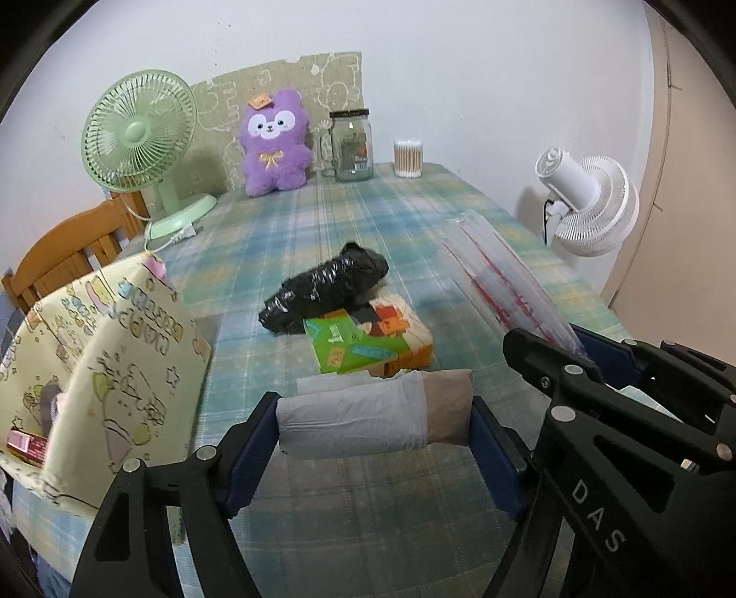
From the camera's viewpoint, the farther of the spot at pixel x=520, y=369 and the spot at pixel x=334, y=237 is the spot at pixel x=334, y=237.
From the camera's viewpoint, the farther of the spot at pixel x=376, y=396 and the spot at pixel x=536, y=217 is the spot at pixel x=536, y=217.
From the camera's viewpoint, the farther of the spot at pixel x=296, y=524 and the spot at pixel x=325, y=325 is the spot at pixel x=325, y=325.
The spot at pixel x=252, y=365 lies at roughly 19.2 centimeters from the camera.
Going straight from the spot at pixel x=325, y=325 to the spot at pixel x=252, y=365 covers 6.4 centimeters.
